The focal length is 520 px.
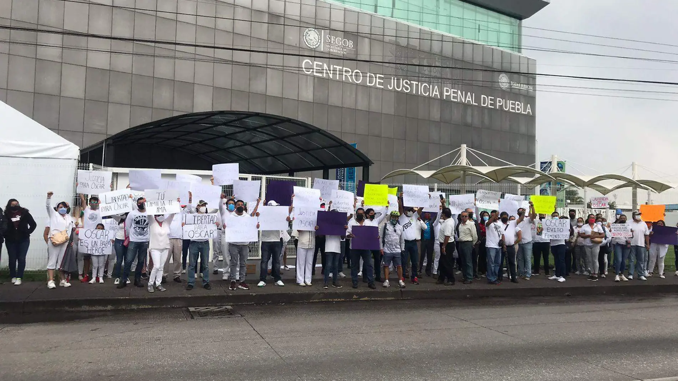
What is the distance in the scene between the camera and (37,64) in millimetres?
22609

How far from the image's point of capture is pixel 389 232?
1152 cm

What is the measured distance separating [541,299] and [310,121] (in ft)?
69.1

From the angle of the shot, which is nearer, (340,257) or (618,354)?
(618,354)

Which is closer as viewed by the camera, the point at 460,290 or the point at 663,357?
the point at 663,357

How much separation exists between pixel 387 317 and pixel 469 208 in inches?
222

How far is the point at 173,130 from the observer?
2214 centimetres

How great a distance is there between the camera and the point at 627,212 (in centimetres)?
1883

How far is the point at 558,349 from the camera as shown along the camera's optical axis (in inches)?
268

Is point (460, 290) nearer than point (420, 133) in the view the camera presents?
Yes

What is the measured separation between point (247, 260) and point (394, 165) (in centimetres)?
2056

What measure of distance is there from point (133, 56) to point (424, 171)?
15.0 metres

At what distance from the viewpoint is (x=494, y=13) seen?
132ft

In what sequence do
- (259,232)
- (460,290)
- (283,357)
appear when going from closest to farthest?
(283,357)
(460,290)
(259,232)

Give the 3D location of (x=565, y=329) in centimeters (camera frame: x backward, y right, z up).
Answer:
(-812, 356, -219)

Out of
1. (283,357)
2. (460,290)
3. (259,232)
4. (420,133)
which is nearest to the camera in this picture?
(283,357)

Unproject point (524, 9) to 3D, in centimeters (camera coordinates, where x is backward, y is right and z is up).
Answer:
(-4116, 1477, 1446)

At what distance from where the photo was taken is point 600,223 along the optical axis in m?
13.8

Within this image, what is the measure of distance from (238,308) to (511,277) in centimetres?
705

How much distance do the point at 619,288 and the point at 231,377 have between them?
11275 millimetres

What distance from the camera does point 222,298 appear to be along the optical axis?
9.98 meters

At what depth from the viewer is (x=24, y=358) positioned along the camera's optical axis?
19.5 feet

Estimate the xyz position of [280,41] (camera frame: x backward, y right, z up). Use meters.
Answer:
(-28.98, -3.27, 8.34)
